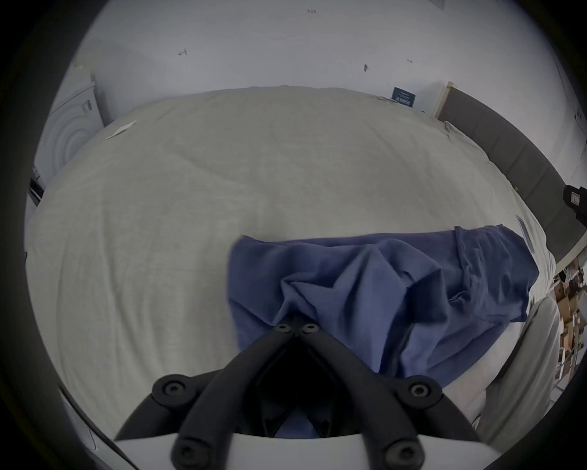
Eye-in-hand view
Pixel <193, 98> or pixel <287, 341>: which one is nearer the camera? Return JSON.
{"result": "pixel <287, 341>"}
Compared with pixel <362, 205>, is pixel <230, 299> closer to the camera? Return JSON.
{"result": true}
Which is closer: pixel <351, 266>, pixel <318, 348>? Return JSON.
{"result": "pixel <318, 348>"}
What depth would a depth sensor at the camera report for pixel <203, 136>? In inches, please. Return JSON.
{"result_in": 11.1}
